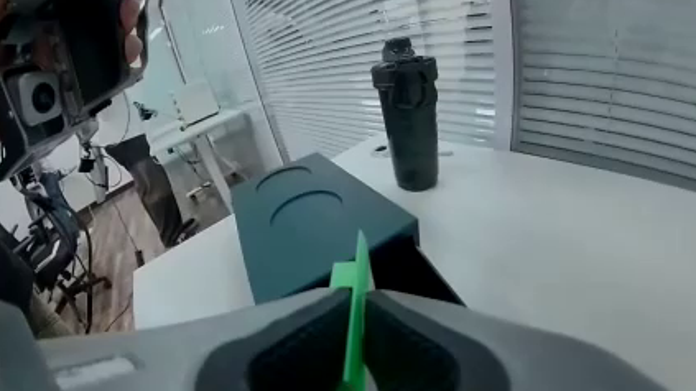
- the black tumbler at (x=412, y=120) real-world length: 22.0 centimetres
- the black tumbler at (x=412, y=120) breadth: 7.4 centimetres
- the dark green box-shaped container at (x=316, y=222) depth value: 24.8 centimetres
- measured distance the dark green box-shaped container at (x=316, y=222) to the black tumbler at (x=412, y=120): 18.2 centimetres
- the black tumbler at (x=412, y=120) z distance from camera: 32.4 centimetres
